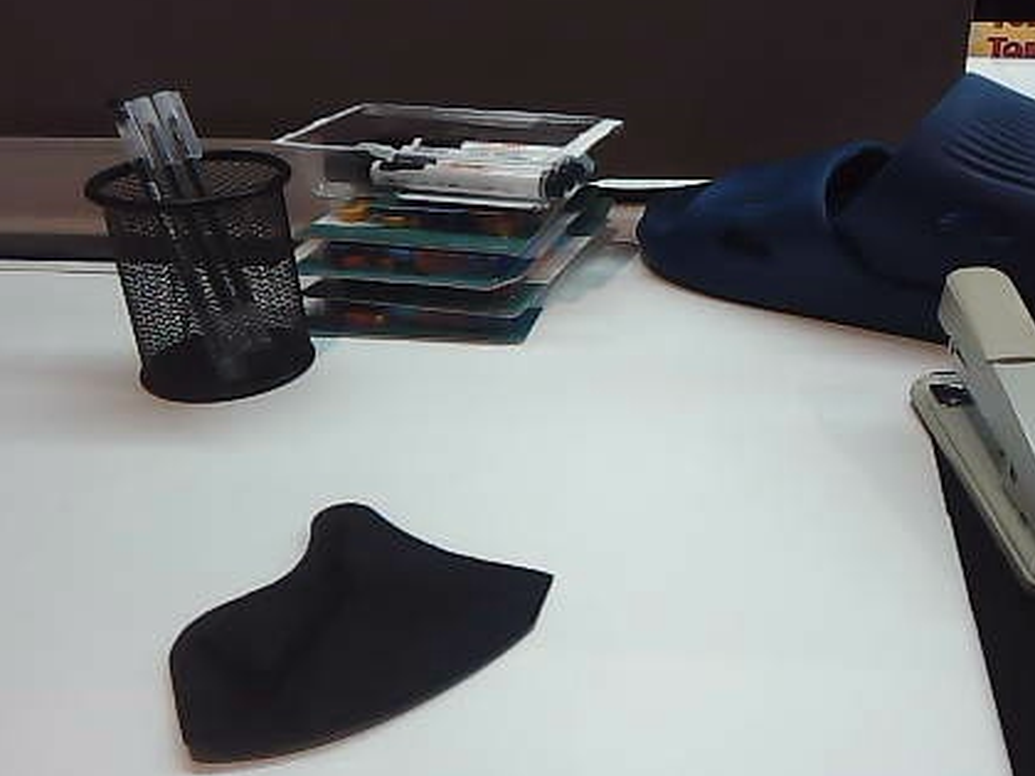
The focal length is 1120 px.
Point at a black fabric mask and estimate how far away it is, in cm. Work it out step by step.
Pixel: (383, 617)
Endpoints: (178, 703), (469, 557)
Apparent size = sqrt((469 - 178)**2 + (703 - 557)**2) = 326 px
Actual size ~ 10.8 cm
Depth = focal length * actual size / apparent size = 1120 * 10.8 / 326 = 37.1 cm
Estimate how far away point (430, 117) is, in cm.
68.5
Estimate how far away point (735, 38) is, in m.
0.716
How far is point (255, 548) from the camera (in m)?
0.428
